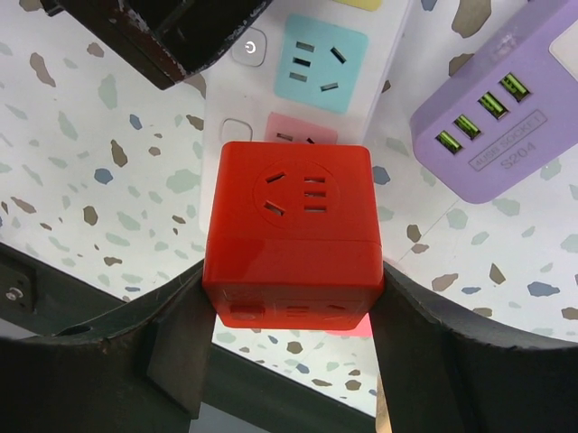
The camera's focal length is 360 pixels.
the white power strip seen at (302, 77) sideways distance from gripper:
0.4 centimeters right
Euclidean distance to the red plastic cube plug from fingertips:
3.1 centimeters
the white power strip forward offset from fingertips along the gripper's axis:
6.1 centimeters
